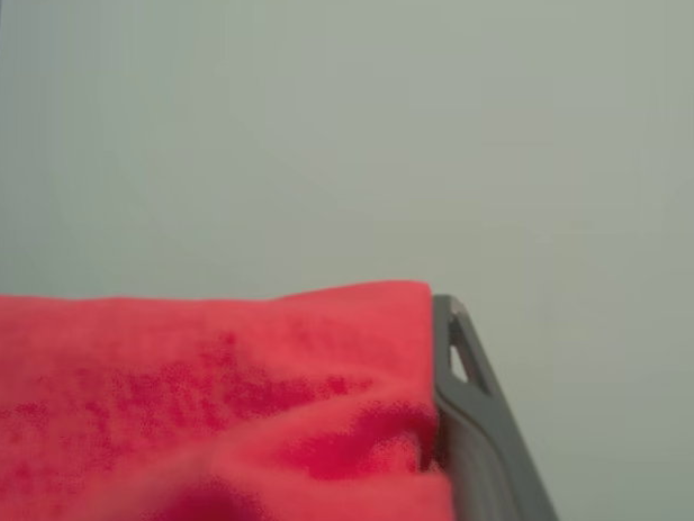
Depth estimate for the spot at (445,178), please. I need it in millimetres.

560

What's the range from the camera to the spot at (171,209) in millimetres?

661

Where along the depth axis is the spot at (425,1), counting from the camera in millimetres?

520

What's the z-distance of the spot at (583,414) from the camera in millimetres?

571

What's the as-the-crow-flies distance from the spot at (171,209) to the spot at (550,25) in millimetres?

453

